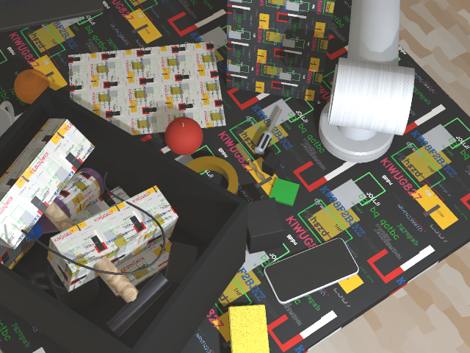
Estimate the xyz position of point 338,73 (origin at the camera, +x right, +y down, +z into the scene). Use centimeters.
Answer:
(16.1, -16.1, 134.4)

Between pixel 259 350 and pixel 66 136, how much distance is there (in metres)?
0.469

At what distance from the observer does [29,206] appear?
4.454ft

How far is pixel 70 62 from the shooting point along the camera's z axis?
1749 mm

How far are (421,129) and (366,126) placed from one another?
34.6 centimetres

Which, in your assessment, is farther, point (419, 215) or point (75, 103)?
point (419, 215)

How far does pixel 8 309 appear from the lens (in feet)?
4.856

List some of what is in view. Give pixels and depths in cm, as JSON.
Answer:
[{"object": "block", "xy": [271, 164], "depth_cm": 159.5}]

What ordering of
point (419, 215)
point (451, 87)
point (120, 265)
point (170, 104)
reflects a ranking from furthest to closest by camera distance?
point (451, 87) > point (170, 104) > point (419, 215) > point (120, 265)

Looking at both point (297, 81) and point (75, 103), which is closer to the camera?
point (75, 103)

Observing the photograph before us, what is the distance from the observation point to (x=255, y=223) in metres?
1.494

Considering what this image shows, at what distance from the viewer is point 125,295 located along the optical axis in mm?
1299

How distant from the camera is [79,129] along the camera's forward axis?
4.865 ft

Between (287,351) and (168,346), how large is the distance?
0.216m

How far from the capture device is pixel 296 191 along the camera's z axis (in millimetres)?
1599

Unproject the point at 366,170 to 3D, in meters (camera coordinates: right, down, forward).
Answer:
(0.248, -0.012, 1.630)

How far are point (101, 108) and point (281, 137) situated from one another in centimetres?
35.8

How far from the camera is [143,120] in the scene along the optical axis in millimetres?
1680
